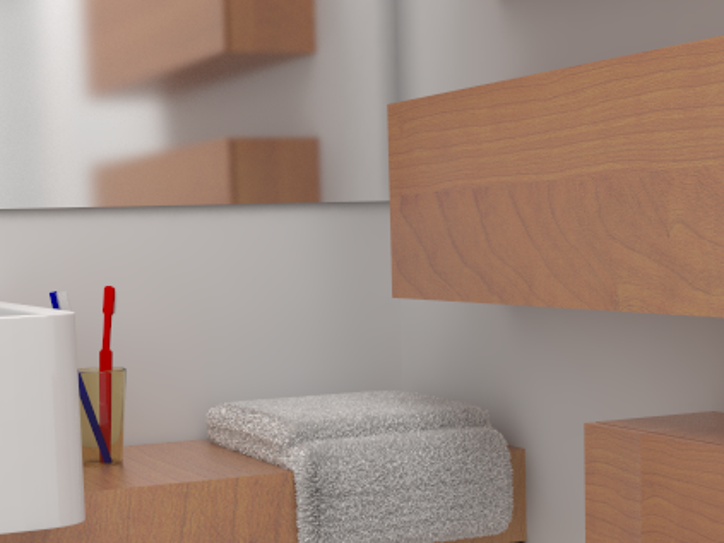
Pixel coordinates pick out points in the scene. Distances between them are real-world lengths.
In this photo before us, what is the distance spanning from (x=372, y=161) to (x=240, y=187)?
21 cm

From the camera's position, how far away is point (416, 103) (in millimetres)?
1876

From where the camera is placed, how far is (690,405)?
166 cm

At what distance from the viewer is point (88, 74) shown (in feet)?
6.86

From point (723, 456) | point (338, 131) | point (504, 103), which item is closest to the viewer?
point (723, 456)

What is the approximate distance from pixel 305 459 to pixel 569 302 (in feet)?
1.41

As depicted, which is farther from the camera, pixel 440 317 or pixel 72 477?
pixel 440 317

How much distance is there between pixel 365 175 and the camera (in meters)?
2.27

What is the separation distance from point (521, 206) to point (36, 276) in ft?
2.44

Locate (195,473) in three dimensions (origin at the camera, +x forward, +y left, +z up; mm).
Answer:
(1850, 204, -248)

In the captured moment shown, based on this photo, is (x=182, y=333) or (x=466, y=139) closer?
(x=466, y=139)

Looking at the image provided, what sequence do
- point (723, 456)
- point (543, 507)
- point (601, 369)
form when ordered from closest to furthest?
point (723, 456) < point (601, 369) < point (543, 507)

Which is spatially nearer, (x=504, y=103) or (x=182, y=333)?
(x=504, y=103)

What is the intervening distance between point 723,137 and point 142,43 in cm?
101

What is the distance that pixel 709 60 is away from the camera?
1.36 metres

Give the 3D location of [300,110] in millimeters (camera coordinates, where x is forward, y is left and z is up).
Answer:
(2222, 89, 230)

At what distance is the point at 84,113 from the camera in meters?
2.09

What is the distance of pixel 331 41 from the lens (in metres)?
2.24

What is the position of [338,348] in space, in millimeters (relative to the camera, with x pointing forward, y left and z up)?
(2261, 36, -115)

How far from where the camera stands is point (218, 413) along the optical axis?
2.10m

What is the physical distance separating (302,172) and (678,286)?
913mm

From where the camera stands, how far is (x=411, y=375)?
7.47 feet

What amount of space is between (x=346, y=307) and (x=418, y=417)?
1.20ft
